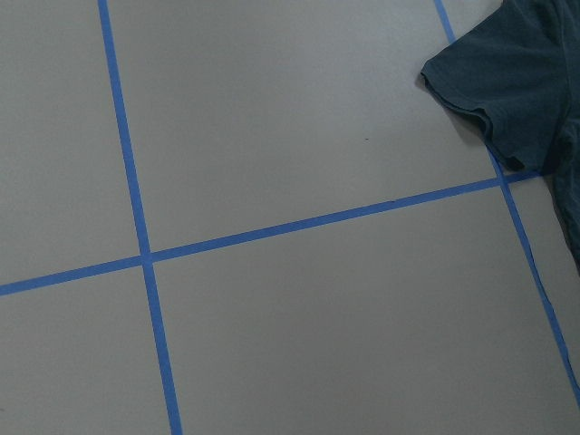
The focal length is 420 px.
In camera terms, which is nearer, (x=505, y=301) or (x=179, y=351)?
(x=179, y=351)

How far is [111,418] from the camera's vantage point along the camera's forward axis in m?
0.387

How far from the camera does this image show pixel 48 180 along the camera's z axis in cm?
42.9

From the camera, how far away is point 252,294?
42.6cm

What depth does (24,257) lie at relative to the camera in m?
0.410

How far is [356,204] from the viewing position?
459mm

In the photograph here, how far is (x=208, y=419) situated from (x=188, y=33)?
1.352 feet

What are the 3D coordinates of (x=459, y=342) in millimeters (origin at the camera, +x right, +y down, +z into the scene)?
(175, 127, 439)

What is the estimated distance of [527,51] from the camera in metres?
0.522

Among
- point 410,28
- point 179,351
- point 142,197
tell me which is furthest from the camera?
point 410,28

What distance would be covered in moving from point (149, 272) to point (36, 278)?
10.7cm

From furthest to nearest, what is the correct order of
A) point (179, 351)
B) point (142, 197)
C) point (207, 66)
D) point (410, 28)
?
point (410, 28) > point (207, 66) > point (142, 197) > point (179, 351)

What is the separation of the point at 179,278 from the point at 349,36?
34.3cm

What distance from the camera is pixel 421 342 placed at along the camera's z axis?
1.425 ft

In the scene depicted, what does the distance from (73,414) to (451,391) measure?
364 mm

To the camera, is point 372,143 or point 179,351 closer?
point 179,351

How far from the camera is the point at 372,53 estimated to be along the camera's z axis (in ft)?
1.653

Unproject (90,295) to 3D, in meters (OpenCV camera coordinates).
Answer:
(-0.194, 0.074, 0.409)

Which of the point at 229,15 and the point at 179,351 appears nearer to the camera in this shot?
the point at 179,351

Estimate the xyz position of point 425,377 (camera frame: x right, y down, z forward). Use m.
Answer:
(0.137, 0.160, 0.427)

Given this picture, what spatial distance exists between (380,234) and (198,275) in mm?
196

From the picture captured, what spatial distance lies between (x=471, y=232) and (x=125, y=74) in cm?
42.0

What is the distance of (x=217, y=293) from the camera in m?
0.423
